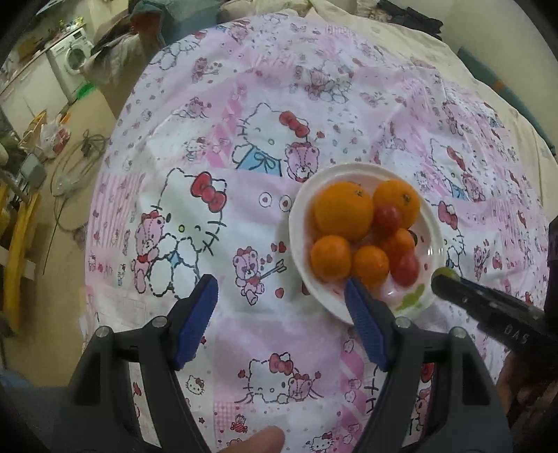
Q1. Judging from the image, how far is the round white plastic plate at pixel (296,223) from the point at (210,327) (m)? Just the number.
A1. 0.127

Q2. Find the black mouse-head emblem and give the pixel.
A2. not in the image

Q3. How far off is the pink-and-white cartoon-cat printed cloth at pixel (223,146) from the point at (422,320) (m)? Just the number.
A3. 0.312

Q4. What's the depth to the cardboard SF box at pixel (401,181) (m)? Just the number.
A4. no cardboard SF box in this image

